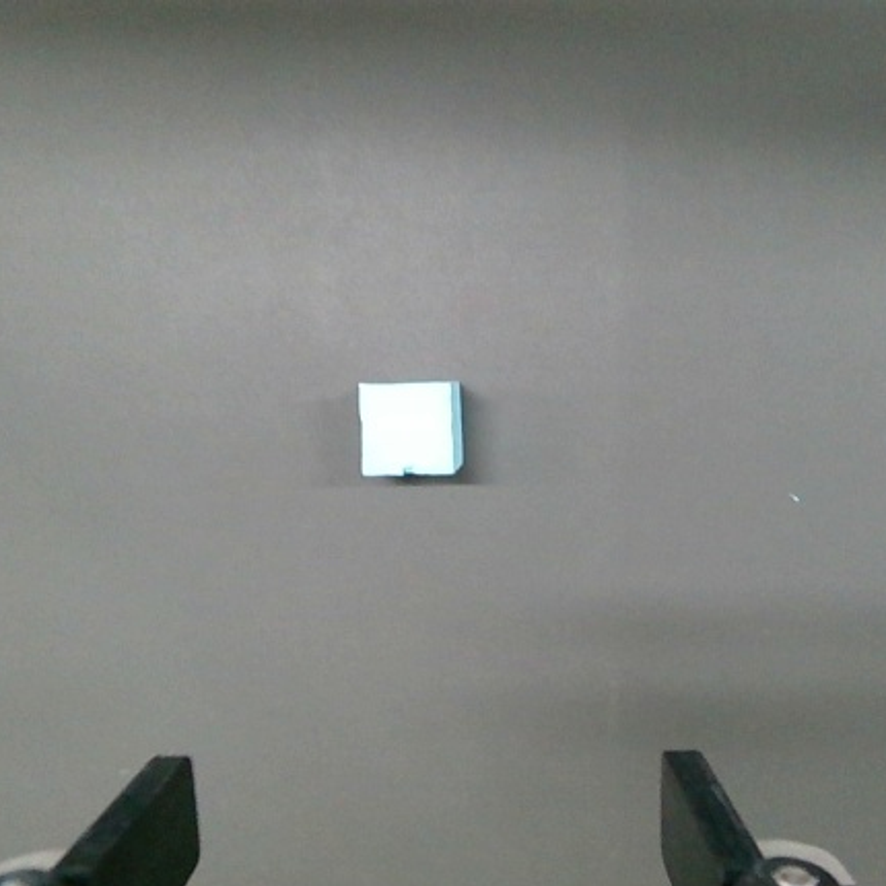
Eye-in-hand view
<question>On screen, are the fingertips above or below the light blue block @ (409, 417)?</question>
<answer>below</answer>
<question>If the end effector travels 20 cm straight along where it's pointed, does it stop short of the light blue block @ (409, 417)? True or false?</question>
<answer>true</answer>
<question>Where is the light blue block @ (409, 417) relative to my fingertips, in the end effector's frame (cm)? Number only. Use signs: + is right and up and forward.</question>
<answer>-3.9, 8.7, 37.8</answer>
